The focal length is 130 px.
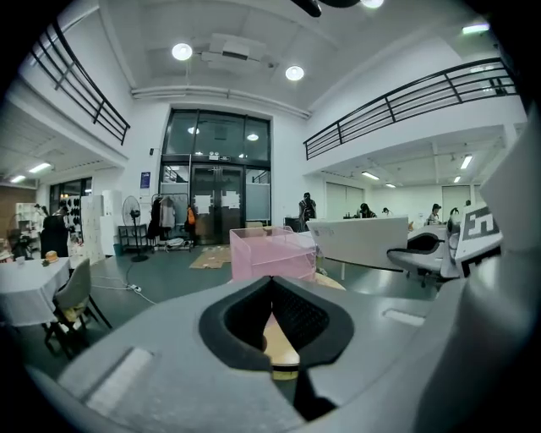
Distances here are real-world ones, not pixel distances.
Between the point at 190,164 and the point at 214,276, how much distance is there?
3.101m

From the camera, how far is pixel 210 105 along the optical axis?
10.093ft

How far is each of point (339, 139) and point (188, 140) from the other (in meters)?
4.400

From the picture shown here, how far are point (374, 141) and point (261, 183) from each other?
3.307 m

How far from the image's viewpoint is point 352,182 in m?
5.476

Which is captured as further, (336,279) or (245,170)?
(245,170)

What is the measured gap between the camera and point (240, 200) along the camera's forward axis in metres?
3.865

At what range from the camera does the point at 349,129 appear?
268.6cm

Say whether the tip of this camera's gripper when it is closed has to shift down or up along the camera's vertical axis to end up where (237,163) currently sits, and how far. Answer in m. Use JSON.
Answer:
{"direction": "up", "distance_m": 1.612}

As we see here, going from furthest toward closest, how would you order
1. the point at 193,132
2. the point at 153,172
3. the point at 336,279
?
the point at 193,132
the point at 153,172
the point at 336,279

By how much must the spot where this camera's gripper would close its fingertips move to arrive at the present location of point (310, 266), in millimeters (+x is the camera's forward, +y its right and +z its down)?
(286, 132, 124)

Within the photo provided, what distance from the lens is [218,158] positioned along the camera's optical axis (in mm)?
3438

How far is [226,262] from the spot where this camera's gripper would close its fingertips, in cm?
265.7

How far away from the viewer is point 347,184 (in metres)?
5.353

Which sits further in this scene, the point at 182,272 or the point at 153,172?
the point at 153,172

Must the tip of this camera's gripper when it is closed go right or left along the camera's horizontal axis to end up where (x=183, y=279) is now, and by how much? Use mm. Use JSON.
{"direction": "left", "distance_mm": 1374}

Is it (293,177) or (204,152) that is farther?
(293,177)

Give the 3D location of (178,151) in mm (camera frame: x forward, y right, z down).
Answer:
(3078, -2656, -1843)

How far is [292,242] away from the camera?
547 millimetres

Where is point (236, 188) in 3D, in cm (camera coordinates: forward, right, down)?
(380.4, -99.8, -79.8)

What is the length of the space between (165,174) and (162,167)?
0.799ft

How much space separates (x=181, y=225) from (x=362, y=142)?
509.4 cm

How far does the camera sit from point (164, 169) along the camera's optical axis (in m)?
2.956

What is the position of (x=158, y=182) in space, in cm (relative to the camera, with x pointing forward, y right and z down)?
(282.5, -305.8, -88.4)

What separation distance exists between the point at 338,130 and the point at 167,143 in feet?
16.422

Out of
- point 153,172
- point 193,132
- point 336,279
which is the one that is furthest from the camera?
point 193,132

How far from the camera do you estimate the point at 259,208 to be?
4130 millimetres
